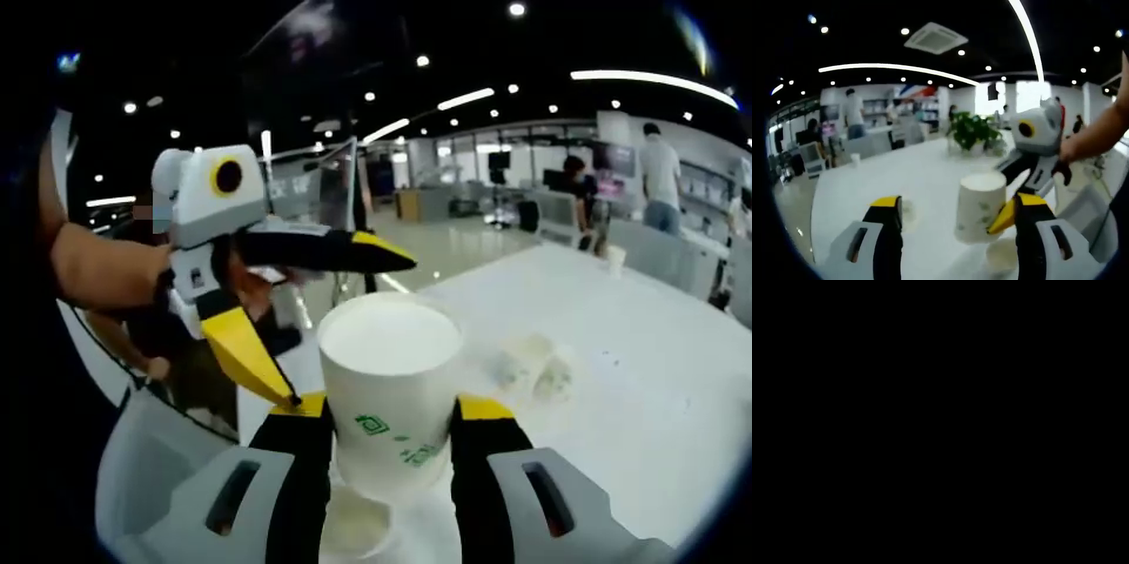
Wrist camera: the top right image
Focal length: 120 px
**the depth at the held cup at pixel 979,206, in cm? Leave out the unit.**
11.0

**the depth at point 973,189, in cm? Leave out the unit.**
11.2

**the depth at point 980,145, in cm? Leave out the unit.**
83.8

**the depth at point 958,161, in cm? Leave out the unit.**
78.6

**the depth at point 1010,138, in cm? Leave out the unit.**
135.1

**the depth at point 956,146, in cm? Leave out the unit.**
95.3

